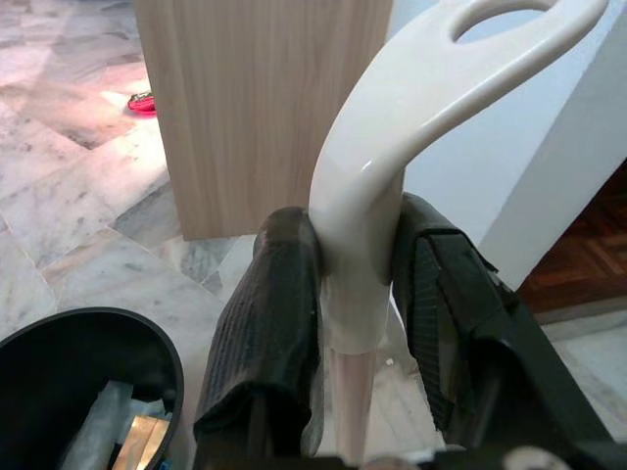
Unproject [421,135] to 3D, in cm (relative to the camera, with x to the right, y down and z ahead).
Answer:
(1.7, -1.5, 6.3)

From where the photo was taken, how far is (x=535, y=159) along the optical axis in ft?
1.423

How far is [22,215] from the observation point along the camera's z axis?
1.035 m

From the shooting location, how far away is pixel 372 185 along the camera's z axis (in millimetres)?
71

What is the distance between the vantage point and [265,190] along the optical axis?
0.945 metres

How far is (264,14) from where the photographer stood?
2.189 ft

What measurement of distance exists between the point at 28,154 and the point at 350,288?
56.71 inches

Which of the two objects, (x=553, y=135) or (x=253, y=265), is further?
(x=553, y=135)

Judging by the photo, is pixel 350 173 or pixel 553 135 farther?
pixel 553 135

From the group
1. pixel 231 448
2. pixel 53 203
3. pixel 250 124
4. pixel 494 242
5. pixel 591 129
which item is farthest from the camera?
pixel 53 203

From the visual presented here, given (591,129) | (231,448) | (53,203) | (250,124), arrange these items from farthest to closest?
(53,203) → (250,124) → (591,129) → (231,448)

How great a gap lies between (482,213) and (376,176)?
508 millimetres

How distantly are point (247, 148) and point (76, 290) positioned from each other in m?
0.507

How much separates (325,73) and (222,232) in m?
0.472

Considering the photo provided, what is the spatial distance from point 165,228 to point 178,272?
0.509 ft

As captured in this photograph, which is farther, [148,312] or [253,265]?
[148,312]

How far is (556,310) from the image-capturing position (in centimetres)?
78.4

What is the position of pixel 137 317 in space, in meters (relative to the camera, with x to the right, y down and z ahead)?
(-0.252, 0.124, 0.559)

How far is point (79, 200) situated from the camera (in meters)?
1.087

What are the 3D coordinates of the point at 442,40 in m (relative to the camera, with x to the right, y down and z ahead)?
(0.021, -0.032, 0.066)

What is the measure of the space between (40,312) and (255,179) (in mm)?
548

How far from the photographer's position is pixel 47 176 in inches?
44.97

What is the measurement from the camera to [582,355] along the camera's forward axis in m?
0.887
